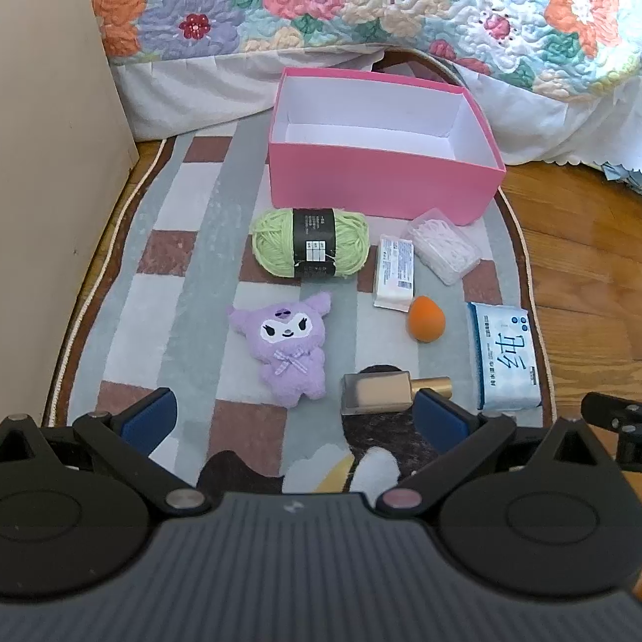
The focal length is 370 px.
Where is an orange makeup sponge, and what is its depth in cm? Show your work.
Pixel: (425, 318)
Edge pixels: (419, 342), (433, 301)
Size in pixels = √((433 − 419)² + (342 − 301)²) = 43 px
Real size ≈ 4.4 cm
Depth = focal length × real size ÷ size in pixels = 370 × 4.4 ÷ 43 = 37.9 cm
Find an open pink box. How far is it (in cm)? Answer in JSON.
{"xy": [379, 190], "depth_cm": 40.5}
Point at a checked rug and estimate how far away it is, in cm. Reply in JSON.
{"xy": [188, 317], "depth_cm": 38.7}
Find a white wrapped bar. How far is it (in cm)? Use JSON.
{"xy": [394, 272], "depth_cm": 39.1}
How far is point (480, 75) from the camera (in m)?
0.430
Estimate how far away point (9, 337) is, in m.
0.270
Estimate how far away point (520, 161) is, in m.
0.518
